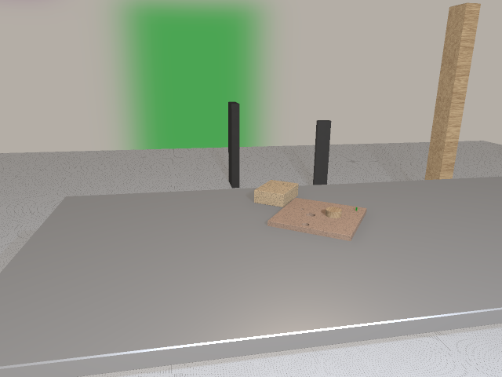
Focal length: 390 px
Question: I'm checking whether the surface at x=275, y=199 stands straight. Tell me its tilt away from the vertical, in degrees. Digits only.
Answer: 0

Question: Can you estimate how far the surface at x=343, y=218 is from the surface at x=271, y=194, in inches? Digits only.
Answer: 8.4

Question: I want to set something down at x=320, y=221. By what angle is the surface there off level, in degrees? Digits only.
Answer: 0

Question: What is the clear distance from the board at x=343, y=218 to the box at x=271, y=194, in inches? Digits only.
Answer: 0.5

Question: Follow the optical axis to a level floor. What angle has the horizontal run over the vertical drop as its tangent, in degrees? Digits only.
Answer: 73

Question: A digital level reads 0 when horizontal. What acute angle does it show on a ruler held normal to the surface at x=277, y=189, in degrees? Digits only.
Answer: 89

